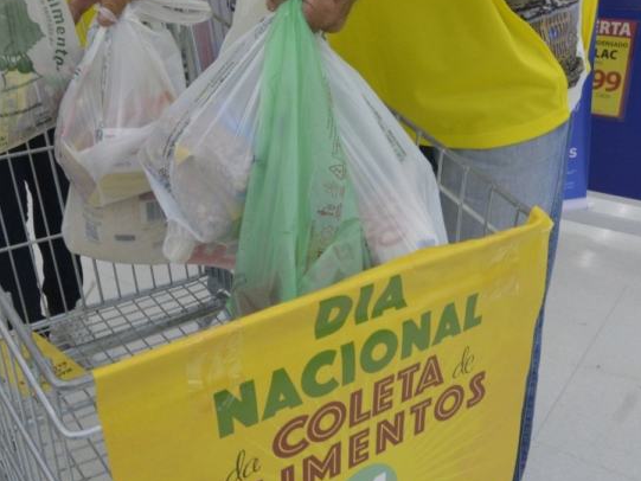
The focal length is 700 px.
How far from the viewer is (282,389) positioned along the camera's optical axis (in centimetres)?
61

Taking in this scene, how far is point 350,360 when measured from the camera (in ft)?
2.10

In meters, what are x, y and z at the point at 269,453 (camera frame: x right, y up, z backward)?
(-0.05, -0.19, -0.63)

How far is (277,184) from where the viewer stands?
0.70 m

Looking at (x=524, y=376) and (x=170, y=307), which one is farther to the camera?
(x=170, y=307)

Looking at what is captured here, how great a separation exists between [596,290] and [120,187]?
6.02 ft

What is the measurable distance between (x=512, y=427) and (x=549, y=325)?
1395mm

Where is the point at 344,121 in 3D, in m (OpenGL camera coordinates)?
(0.03, 0.13, -0.75)

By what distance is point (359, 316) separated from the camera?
2.03 feet

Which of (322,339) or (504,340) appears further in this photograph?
(504,340)

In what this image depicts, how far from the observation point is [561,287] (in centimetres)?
236

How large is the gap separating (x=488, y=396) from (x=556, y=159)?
415mm

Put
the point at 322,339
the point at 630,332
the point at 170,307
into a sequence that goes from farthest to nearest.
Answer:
the point at 630,332
the point at 170,307
the point at 322,339

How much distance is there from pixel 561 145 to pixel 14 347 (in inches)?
31.2

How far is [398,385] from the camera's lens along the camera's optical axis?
69 centimetres

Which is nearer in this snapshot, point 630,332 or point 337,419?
point 337,419

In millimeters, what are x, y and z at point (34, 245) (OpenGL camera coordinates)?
(-572, -9, -1400)

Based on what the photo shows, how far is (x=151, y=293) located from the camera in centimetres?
143

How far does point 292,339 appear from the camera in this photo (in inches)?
23.1

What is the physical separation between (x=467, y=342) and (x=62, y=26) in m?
0.80

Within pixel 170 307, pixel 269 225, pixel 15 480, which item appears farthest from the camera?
pixel 170 307

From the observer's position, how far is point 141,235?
100 cm

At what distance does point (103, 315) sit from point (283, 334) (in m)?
0.93
